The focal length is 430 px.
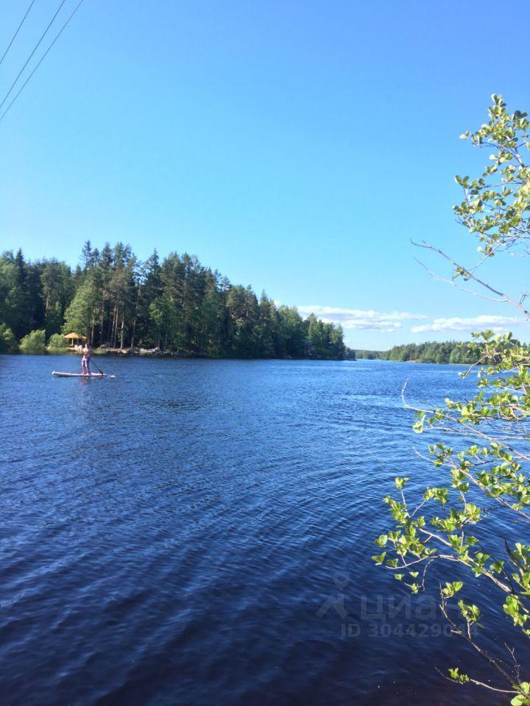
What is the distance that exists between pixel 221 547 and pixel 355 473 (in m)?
8.29

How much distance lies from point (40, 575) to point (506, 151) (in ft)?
34.1

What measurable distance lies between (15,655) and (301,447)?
15.8 m

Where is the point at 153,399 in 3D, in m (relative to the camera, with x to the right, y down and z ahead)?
(-8.65, 3.63, 33.25)

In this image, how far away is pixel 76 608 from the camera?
297 inches

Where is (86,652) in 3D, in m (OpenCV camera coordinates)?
(-2.72, 4.56, 6.52)

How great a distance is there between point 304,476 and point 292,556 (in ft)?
20.8

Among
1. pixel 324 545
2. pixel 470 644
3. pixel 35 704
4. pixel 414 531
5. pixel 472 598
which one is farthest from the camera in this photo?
pixel 324 545

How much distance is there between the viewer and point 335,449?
21172 millimetres

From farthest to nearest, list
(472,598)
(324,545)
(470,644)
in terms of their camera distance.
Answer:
(324,545) > (472,598) > (470,644)

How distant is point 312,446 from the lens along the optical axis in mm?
21609

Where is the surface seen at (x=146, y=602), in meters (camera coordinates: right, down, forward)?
(-2.17, 4.57, 7.83)

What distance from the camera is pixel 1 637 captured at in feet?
21.9

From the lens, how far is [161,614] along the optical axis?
7512 mm

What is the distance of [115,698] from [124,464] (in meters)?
11.0

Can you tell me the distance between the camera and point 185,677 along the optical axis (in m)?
6.17

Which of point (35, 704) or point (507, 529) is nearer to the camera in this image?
point (35, 704)

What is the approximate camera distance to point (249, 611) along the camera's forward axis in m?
7.80

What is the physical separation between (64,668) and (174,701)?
1.73m

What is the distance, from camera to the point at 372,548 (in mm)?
10602

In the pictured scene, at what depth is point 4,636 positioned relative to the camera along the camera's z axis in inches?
264

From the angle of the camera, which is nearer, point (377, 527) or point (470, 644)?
point (470, 644)

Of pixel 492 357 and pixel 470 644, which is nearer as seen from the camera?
pixel 492 357
